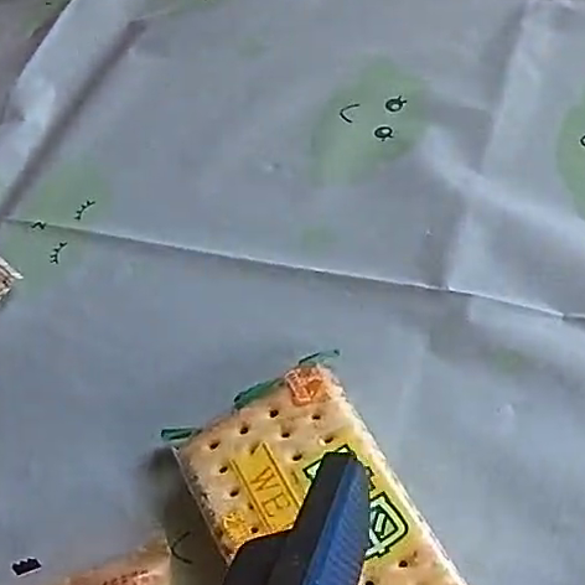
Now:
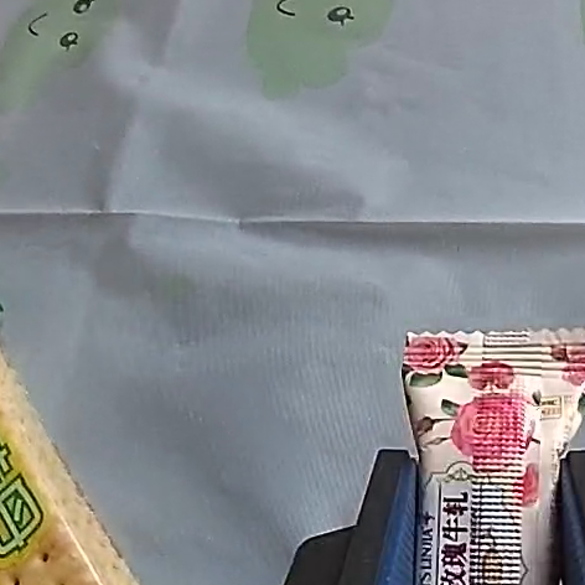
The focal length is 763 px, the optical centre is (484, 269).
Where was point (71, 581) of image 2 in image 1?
[431, 584]
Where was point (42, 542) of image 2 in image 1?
[404, 550]
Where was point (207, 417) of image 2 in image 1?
[539, 467]
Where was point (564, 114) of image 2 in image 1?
out of view
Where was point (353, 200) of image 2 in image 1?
out of view
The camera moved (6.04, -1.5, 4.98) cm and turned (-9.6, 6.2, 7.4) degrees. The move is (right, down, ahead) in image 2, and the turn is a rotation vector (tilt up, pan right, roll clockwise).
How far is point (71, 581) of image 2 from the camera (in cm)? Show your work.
Match in image 1: (431, 584)
Lens distortion: too large to triangulate
Estimated depth ≈ 12.9 cm
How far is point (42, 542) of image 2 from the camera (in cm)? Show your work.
Match in image 1: (404, 550)
Lens distortion: too large to triangulate
Estimated depth ≈ 13.3 cm
